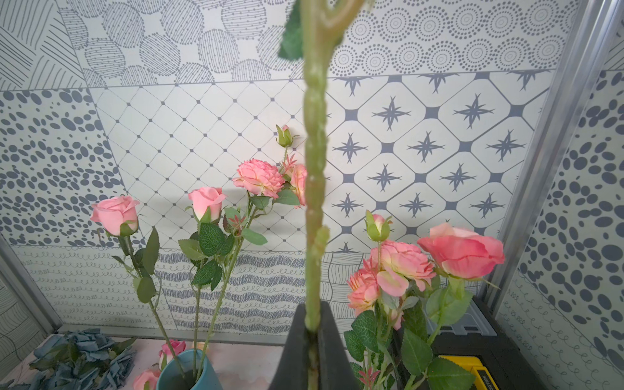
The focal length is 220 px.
(1) Is the blue vase more or less of a hazard to an arm working on the left side of the view than to one on the right?
Solution: more
(2) Moving the pink rose at x=113, y=212 the greatest distance sideways to touch a side border, which border, left or right, would it touch?
Solution: right
(3) If the arm slides the pink rose at x=113, y=212 to the right in the image, does that move it away from or toward the pink flower at x=261, y=179?
Solution: toward
(4) If this picture were projected onto a translucent screen, which side would the blue vase be on for someone watching from behind it: left or right?
Solution: right
